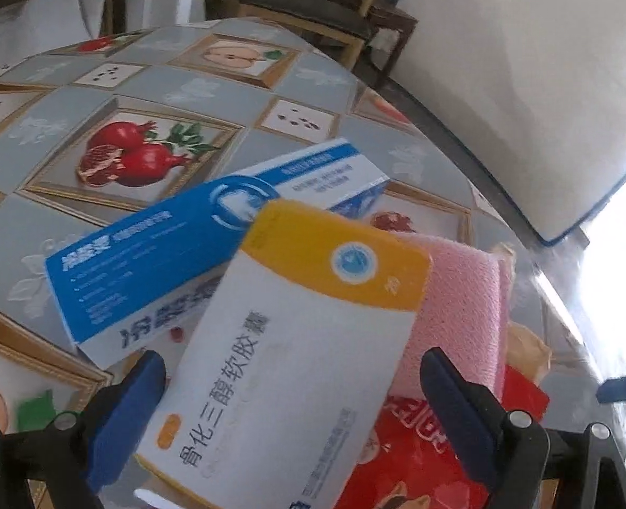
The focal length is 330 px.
Prompt: How far from the camera would you say point (221,295) is, in inches?
Response: 4.4 in.

Prompt: Kindly provide the distance between point (221,295) and point (176,385). Use inches.
Response: 1.4 in.

Prompt: Work out how far point (352,215) is from the camera's viewpoint. Use inches.
Response: 8.2 in.

